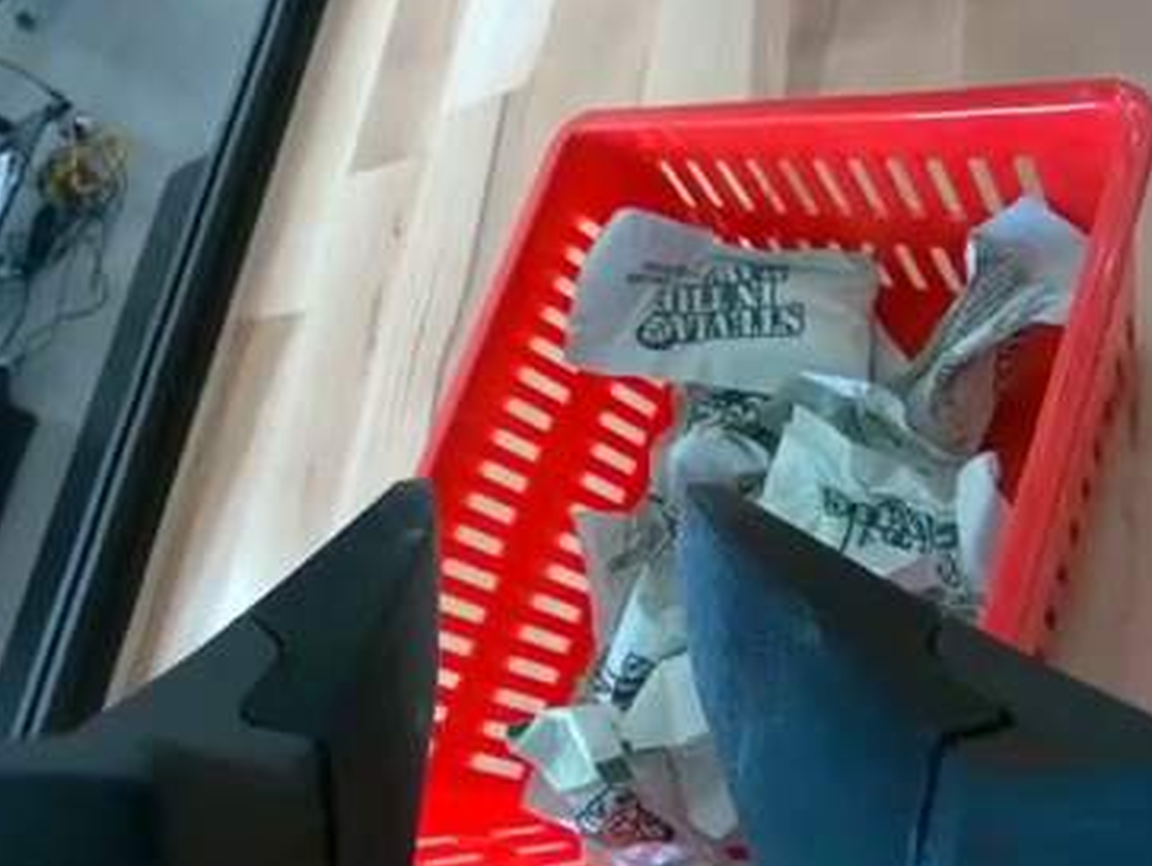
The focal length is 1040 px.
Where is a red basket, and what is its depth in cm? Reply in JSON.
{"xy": [873, 176], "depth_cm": 17.9}
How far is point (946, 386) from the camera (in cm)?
17.7
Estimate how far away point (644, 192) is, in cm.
22.1
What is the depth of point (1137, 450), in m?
0.174
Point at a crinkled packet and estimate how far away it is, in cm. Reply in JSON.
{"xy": [1026, 246], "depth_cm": 16.6}
